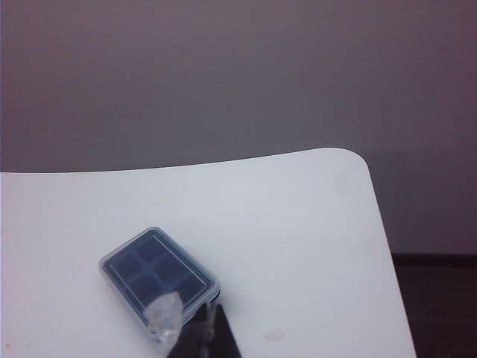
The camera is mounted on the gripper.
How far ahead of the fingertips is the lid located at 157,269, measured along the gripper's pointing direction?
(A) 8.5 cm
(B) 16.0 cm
B
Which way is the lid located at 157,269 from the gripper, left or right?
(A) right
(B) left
B
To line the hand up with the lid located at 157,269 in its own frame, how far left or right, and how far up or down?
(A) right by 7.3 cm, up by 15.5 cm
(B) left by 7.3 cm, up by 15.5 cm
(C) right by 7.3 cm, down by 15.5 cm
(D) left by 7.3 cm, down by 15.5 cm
D
